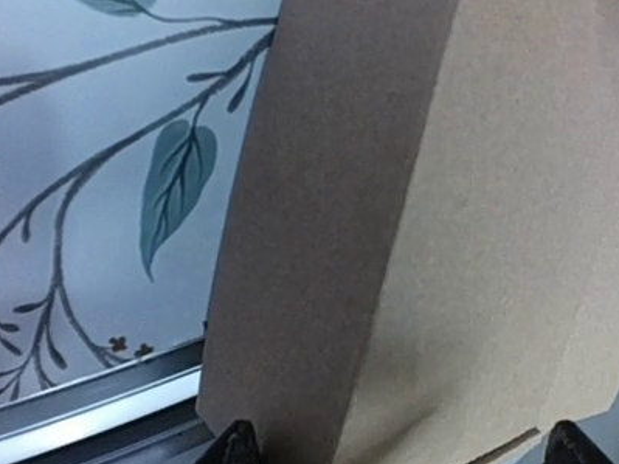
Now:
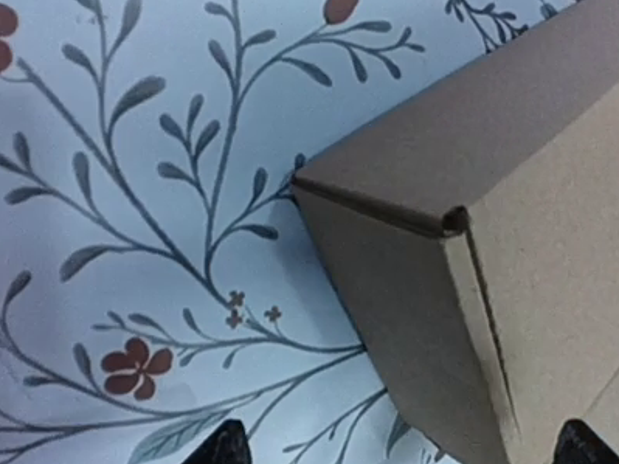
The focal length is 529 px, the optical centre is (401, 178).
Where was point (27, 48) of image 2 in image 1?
out of view
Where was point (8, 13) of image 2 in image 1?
out of view
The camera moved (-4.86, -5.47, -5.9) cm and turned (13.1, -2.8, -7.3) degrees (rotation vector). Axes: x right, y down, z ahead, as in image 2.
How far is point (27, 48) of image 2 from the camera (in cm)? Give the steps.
Match in image 1: out of view, so can't triangulate
Depth ~ 7.9 cm
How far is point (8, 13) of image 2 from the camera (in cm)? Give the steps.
Match in image 1: out of view, so can't triangulate
Depth ~ 7.5 cm
